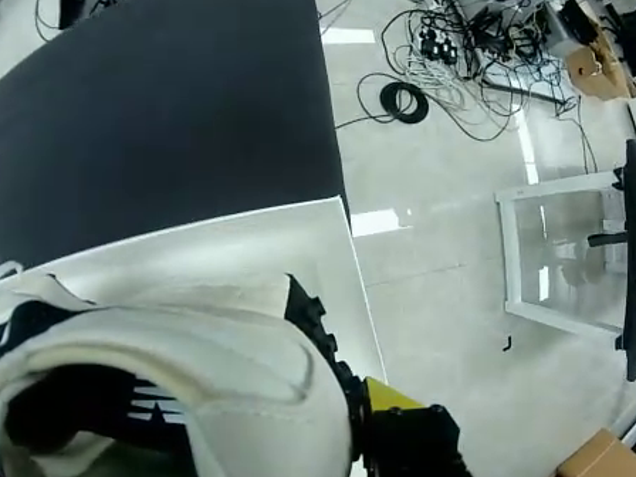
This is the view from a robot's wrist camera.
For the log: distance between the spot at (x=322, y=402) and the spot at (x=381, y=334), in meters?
1.107 m

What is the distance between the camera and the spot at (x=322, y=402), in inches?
3.0 in

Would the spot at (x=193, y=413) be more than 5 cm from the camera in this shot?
yes

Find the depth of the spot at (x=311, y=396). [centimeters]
7.6 cm

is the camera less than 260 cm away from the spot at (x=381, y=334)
yes

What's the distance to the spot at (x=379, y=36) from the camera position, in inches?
44.0 in

